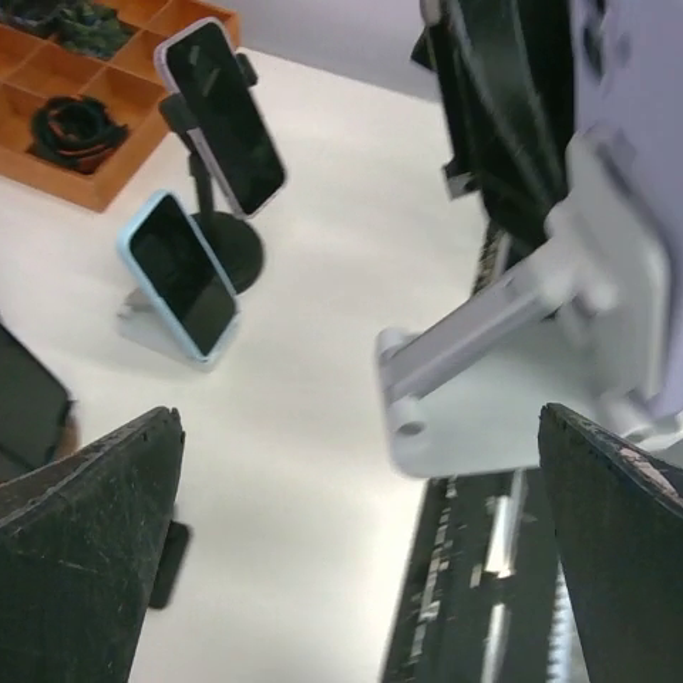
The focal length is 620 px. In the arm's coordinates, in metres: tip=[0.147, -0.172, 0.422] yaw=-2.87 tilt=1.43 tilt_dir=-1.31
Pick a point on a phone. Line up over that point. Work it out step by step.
Phone: at (663, 158)
Spot straight below the gripper: (303, 626)
Offset right in the image ≈ 0.066 m
Offset up in the image ≈ 0.048 m
Image right, in the arm's axes = (cos(yaw), sin(yaw)) = (cos(-2.87), sin(-2.87)) = (-0.963, -0.268)
Image up, in the arm's axes = (-sin(yaw), cos(yaw)) = (0.268, -0.963)
Move = offset right × image right + offset up × image up = 0.066 × (-0.963, -0.268) + 0.048 × (0.268, -0.963) = (-0.051, -0.064) m
New position = tip + move = (0.147, -0.172) + (-0.051, -0.064) = (0.096, -0.236) m
Length of the move = √((-0.051)² + (-0.064)²) = 0.082 m
Lined up already (within 0.02 m)? 0.082 ≥ 0.02, so no
